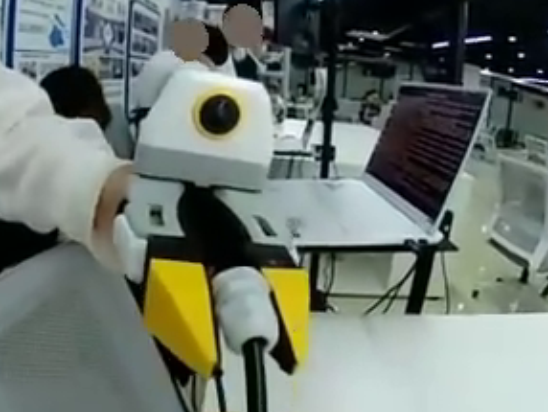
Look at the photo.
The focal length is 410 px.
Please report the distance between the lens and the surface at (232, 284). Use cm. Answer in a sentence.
The surface at (232, 284) sits 14.1 centimeters from the camera.
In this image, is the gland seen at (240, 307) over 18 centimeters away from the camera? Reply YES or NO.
NO
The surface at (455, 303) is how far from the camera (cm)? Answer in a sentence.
The surface at (455, 303) sits 210.5 centimeters from the camera.
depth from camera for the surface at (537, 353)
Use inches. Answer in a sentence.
The surface at (537, 353) appears at a camera distance of 21.1 inches.
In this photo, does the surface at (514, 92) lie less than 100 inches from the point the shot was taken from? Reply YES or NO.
NO
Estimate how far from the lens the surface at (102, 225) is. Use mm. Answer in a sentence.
From where the picture was taken, the surface at (102, 225) is about 271 millimeters away.
